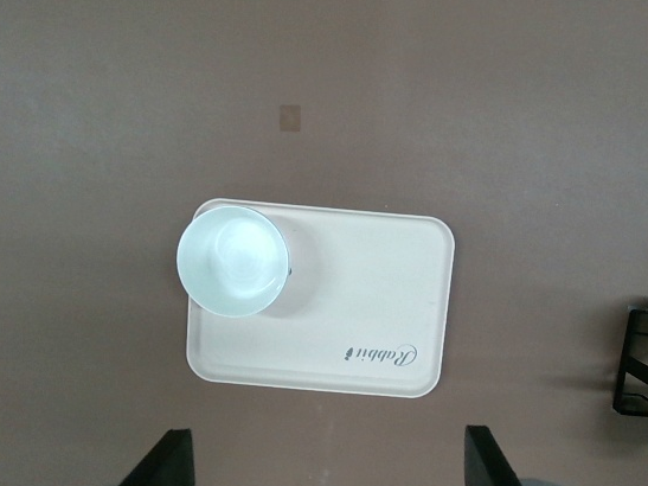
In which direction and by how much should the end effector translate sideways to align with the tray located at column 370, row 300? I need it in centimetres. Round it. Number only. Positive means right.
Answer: 2
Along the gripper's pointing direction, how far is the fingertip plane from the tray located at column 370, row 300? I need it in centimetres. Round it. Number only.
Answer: 39
